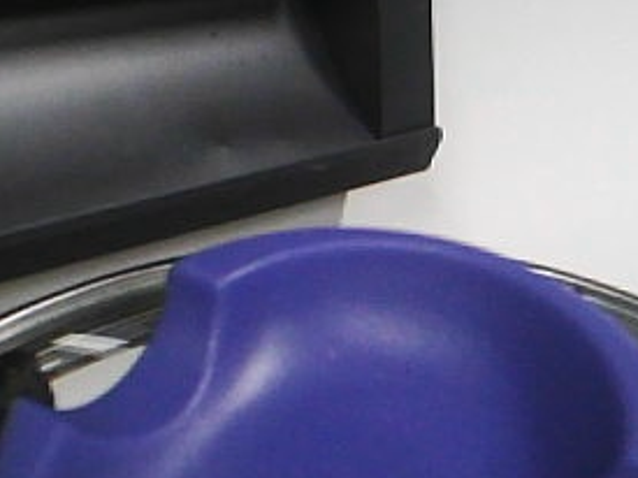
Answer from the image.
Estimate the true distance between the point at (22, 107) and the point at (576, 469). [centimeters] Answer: 41.7 cm
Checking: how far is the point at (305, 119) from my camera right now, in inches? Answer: 21.5 in
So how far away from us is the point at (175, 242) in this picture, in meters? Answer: 0.575 m
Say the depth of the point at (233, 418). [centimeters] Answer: 10.0 cm
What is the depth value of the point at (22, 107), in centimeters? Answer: 48.1 cm
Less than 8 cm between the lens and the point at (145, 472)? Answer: no
